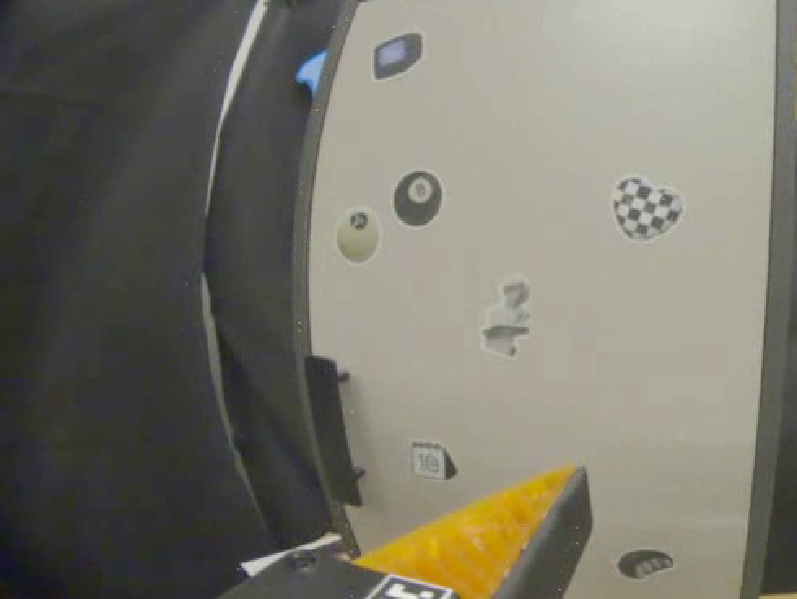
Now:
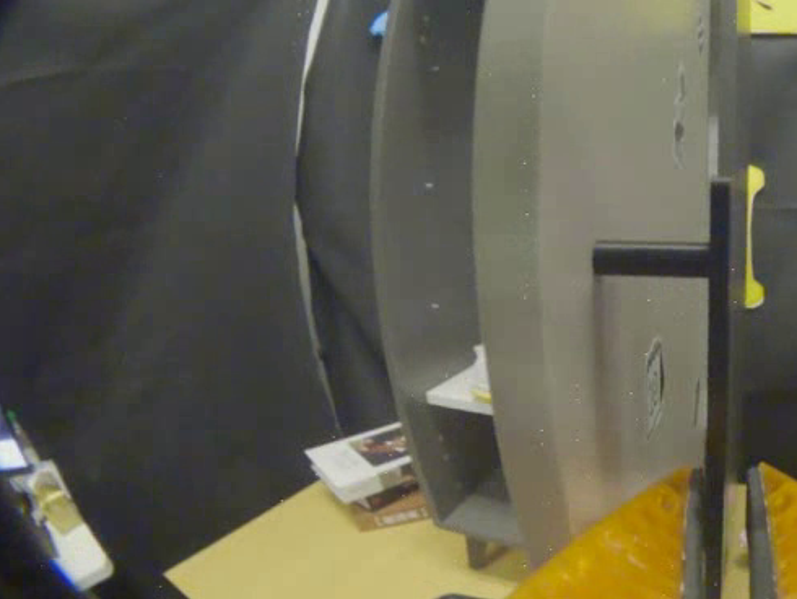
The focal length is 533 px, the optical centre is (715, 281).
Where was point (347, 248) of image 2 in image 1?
[259, 326]
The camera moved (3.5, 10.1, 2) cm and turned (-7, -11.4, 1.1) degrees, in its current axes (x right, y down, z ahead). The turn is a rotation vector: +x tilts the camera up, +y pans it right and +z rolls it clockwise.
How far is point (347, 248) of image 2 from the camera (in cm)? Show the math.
Same point in image 1: (259, 326)
Lens distortion: too large to triangulate
Estimated depth: about 100.2 cm
